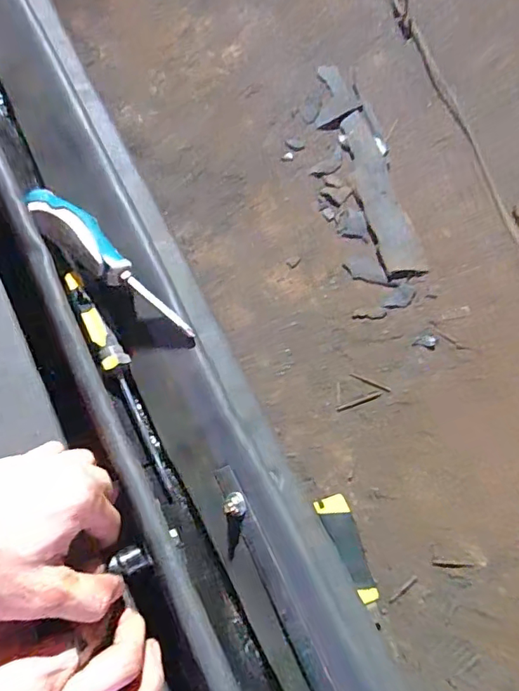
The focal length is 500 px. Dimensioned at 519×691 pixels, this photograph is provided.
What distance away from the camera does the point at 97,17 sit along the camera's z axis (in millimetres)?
840

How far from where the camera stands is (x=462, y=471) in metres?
0.654

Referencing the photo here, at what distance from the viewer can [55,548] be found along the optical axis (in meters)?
0.252

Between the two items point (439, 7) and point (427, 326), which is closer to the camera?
point (427, 326)

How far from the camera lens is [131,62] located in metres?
0.814

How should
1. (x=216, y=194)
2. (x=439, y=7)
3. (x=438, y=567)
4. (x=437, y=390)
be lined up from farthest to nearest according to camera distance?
(x=439, y=7), (x=216, y=194), (x=437, y=390), (x=438, y=567)

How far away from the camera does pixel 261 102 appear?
2.636 ft

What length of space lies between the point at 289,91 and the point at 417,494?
0.634 m

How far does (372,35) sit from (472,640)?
2.967ft

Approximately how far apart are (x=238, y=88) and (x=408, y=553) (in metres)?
0.727

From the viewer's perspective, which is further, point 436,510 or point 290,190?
point 290,190

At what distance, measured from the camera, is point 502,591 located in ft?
1.994

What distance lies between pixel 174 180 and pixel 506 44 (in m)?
0.645

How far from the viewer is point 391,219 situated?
0.732m

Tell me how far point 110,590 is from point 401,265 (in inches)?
22.96

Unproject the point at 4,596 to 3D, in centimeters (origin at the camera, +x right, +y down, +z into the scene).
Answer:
(-11.7, 11.5, 23.1)

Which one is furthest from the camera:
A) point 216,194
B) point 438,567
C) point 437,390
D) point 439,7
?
point 439,7

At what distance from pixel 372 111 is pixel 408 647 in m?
0.748

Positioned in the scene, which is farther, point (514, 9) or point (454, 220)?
point (514, 9)

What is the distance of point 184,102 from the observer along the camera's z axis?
0.803 meters

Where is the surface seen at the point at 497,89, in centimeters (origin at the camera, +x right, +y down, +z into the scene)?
(40.3, -43.5, 85.6)

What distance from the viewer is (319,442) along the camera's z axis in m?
0.650

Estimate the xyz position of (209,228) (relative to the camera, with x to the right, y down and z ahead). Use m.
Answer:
(-0.073, -0.169, 0.727)
